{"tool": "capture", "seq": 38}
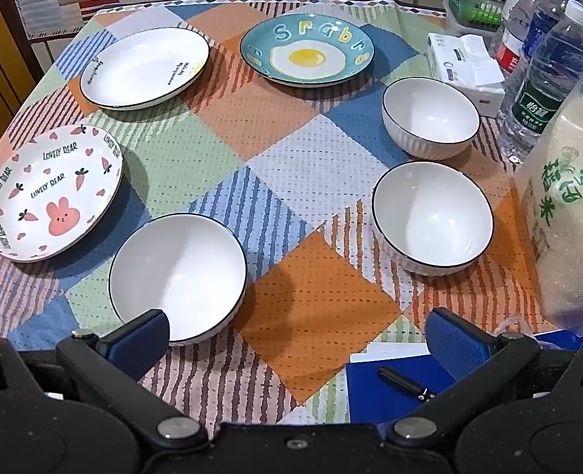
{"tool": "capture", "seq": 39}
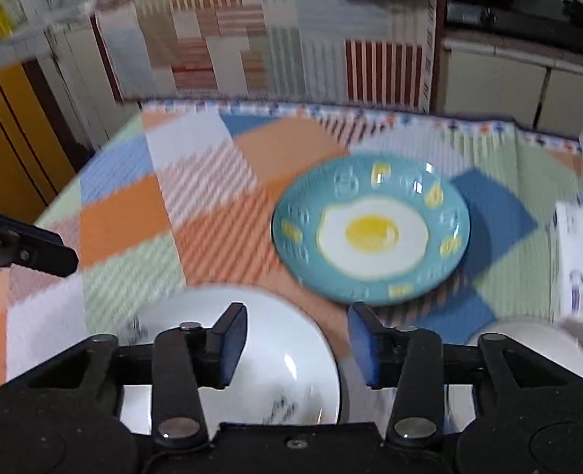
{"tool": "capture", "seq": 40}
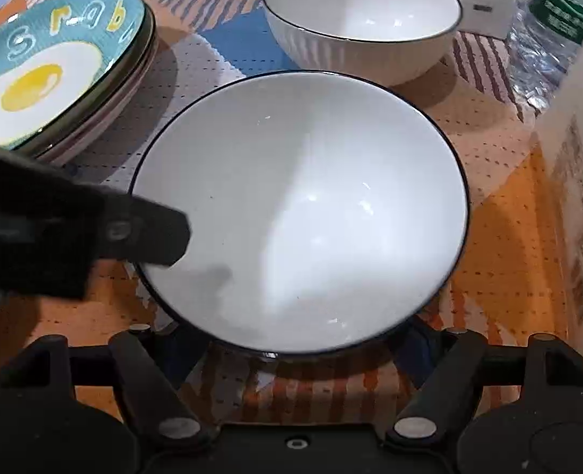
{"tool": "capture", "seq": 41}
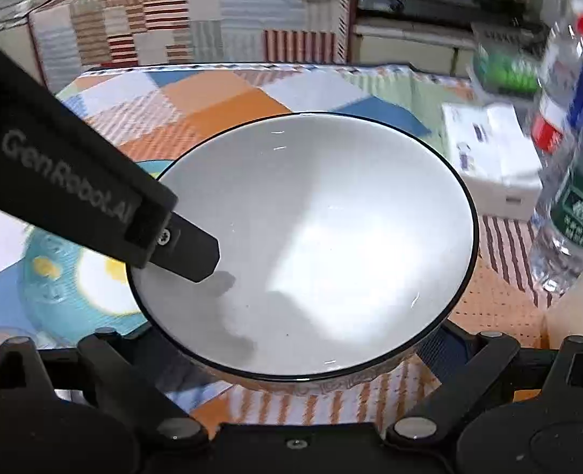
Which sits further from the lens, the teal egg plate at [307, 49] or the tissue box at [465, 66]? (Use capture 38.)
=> The teal egg plate is further.
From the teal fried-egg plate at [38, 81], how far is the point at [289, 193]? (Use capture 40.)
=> About 21.1 cm apart.
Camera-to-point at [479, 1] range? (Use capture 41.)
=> Around 120.2 cm.
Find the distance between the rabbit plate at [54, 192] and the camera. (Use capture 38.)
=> It's about 43.1 cm away.
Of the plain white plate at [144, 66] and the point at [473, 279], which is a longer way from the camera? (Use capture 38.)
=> The more distant is the plain white plate at [144, 66].
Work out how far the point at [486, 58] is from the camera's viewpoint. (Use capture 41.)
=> I'd say 43.7 cm.
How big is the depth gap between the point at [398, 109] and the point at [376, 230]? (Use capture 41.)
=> 36.1 cm farther.
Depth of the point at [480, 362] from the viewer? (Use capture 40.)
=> Roughly 7.9 cm.
